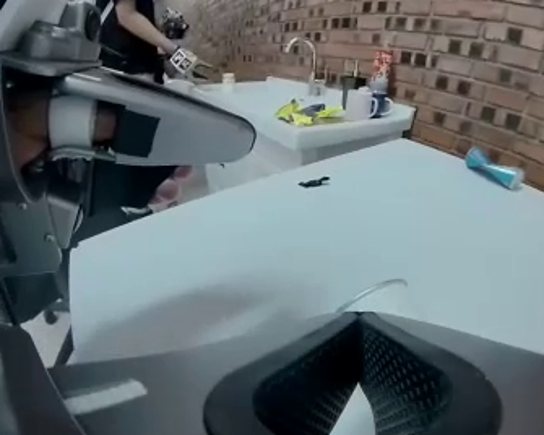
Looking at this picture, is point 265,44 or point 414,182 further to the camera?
point 265,44

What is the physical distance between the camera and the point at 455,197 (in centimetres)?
35.3

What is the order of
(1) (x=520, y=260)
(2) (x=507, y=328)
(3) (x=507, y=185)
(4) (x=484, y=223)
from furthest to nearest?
(3) (x=507, y=185) → (4) (x=484, y=223) → (1) (x=520, y=260) → (2) (x=507, y=328)

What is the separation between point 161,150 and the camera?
0.388 feet

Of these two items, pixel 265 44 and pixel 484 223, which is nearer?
pixel 484 223

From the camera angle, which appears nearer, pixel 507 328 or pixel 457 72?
pixel 507 328

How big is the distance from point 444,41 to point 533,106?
0.343 metres

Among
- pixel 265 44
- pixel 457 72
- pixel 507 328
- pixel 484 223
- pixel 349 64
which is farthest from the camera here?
pixel 265 44

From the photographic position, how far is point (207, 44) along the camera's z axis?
229.7 centimetres

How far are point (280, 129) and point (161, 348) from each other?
496 mm

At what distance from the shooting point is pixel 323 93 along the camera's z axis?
1.012m

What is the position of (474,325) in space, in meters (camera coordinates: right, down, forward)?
(0.182, 0.112, 0.171)

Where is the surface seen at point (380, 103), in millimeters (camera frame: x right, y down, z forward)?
(342, -384, 699)

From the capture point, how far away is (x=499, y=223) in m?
0.280

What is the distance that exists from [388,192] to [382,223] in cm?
9.6

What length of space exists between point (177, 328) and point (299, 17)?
137.0 cm

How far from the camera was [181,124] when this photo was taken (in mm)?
115

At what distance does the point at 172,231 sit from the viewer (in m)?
0.332

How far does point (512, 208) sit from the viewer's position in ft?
1.001

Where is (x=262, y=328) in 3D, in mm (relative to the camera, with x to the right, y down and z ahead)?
(-12, 95, 211)

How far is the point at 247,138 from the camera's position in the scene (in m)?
0.145

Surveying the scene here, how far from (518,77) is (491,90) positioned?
0.089 m

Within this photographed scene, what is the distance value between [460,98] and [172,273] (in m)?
0.821
